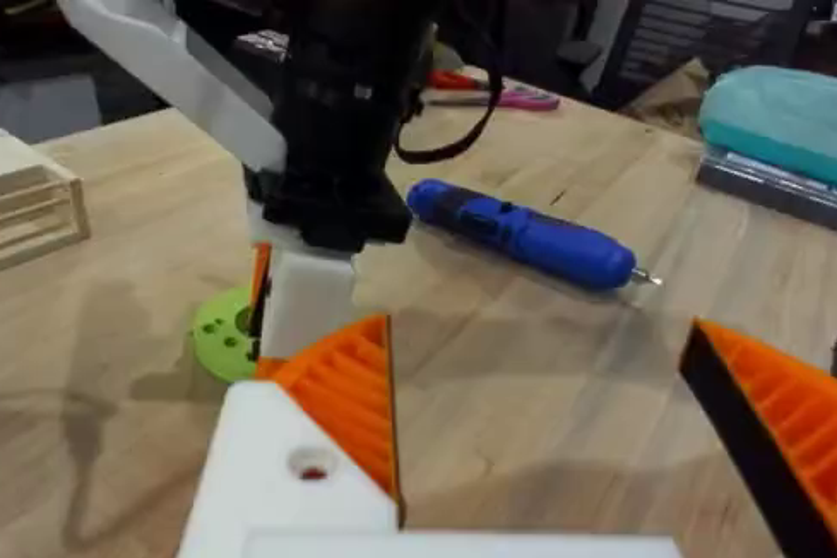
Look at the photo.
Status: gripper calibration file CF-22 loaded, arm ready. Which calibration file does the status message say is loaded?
CF-22
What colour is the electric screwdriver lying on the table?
It is blue with some black parts.
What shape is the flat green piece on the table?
It is round, like a disc, with holes in it.
I'm wondering whether the screwdriver at <526, 231> is less wide than 4 in. (yes/no)
Yes
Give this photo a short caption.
Robot grippers over a wooden workbench
